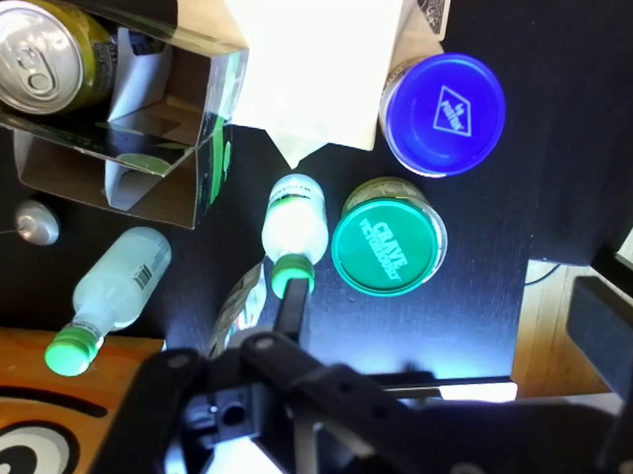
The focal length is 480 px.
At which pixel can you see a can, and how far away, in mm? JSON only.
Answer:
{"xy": [35, 62], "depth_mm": 264}

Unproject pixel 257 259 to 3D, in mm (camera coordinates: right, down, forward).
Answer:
(-57, 22, 474)

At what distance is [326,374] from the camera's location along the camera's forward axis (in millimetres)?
95

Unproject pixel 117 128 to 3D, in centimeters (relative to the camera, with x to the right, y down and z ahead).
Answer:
(-11.9, -6.6, 30.1)

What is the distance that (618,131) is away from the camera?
72.9 cm

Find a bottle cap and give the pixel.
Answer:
(291, 273)

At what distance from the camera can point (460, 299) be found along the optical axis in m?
0.498

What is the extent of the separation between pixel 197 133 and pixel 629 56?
670 millimetres

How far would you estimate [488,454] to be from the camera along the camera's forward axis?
74 mm

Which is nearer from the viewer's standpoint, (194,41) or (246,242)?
(194,41)

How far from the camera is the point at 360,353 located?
20.64 inches

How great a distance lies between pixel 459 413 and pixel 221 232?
390mm

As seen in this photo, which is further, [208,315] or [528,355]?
[528,355]

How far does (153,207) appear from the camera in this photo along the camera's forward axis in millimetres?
346

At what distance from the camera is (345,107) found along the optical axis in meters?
0.408

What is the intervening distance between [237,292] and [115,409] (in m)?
0.135

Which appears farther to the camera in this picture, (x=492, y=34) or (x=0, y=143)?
(x=0, y=143)

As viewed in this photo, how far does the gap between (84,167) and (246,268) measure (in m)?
0.174

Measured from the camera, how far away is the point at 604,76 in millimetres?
692
